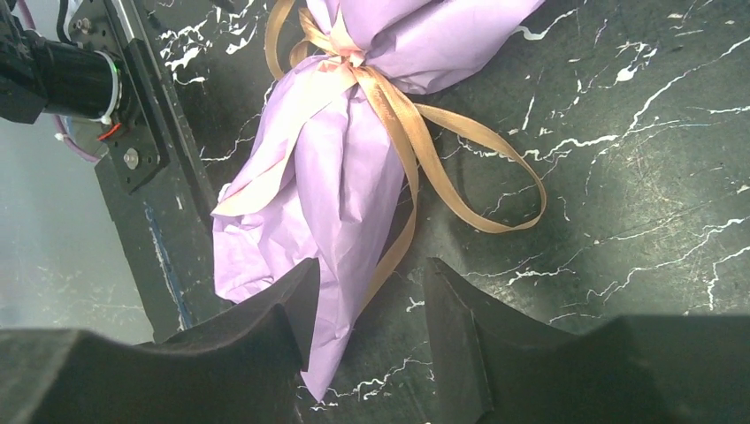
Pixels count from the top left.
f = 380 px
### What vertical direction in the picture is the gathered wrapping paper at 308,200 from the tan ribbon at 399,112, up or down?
Down.

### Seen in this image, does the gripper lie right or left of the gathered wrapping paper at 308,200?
Right.

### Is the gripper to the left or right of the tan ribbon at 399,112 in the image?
Left.

